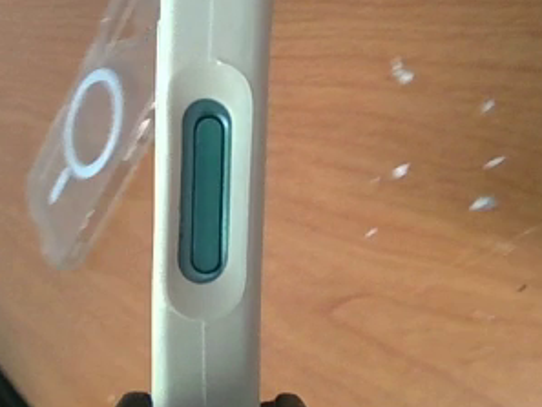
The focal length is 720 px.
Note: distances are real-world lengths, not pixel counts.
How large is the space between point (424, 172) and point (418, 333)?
0.154ft

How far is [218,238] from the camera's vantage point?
71 mm

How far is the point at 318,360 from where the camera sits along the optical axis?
238 millimetres

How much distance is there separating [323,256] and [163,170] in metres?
0.175

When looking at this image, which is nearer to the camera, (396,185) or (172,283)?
(172,283)

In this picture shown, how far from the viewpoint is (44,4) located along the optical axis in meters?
0.446

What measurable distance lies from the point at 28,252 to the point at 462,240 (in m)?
0.289

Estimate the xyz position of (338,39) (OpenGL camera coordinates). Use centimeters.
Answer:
(2.3, 5.7, -25.0)

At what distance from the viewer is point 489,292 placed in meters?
0.197

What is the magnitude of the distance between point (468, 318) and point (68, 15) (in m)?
0.314

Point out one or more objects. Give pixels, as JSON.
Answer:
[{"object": "clear phone case", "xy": [97, 119]}]

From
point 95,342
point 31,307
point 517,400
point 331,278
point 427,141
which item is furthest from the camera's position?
point 31,307

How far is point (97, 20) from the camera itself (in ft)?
1.272

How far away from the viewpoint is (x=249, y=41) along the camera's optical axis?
0.070 meters

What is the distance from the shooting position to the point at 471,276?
0.202 metres

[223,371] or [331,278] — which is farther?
[331,278]

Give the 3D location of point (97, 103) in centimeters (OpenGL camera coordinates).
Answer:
(-8.8, 5.1, -35.4)

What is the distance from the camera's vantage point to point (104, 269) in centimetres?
34.6
